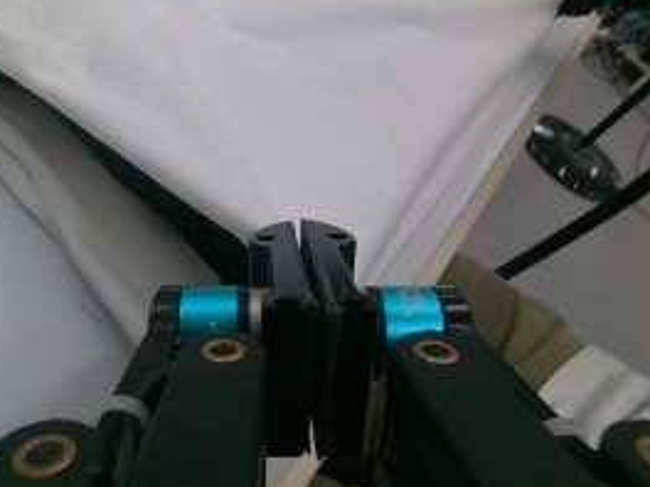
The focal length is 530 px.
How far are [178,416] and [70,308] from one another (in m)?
0.13

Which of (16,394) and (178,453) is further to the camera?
(16,394)

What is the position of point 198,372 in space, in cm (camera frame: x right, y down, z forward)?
(-1.6, 1.7, 6.6)

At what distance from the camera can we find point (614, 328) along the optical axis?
58.18 inches

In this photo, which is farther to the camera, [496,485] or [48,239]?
[48,239]

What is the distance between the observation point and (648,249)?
1820 mm

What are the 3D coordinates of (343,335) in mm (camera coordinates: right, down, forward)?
(2, 14, 81)

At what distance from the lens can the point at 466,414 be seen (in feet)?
0.21

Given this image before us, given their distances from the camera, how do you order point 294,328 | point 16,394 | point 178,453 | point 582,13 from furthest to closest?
point 582,13 > point 16,394 > point 294,328 > point 178,453

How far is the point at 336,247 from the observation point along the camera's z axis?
0.10 metres

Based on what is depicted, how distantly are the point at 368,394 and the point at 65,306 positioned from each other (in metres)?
0.12

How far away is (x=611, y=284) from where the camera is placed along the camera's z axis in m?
1.60

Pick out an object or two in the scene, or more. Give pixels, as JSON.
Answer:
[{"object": "cloth", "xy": [281, 79]}]

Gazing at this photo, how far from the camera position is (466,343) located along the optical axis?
7.9 cm

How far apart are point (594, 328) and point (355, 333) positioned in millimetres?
1524

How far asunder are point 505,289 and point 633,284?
148.6cm

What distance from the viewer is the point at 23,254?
0.17m

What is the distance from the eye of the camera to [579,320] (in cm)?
142.9
